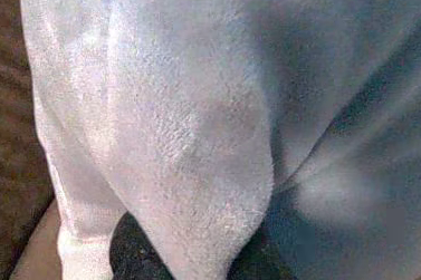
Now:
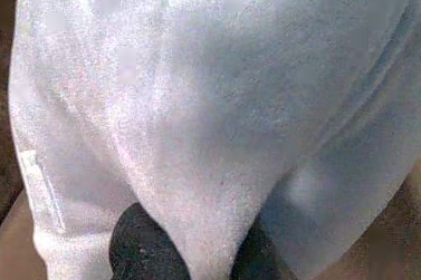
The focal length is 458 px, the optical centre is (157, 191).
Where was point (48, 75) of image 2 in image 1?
moved
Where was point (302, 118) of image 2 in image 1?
moved
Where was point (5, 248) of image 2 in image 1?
hidden
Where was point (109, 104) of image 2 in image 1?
moved
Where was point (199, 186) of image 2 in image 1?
moved
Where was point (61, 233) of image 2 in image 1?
moved
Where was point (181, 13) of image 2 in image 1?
moved
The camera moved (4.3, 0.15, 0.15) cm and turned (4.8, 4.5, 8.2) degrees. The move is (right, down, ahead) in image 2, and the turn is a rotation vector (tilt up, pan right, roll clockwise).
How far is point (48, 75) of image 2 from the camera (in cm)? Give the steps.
Same point in image 1: it moved, so can't triangulate
Estimated depth ~ 9.5 cm
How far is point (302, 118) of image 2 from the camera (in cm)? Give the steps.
Same point in image 1: it moved, so can't triangulate
Estimated depth ~ 6.7 cm
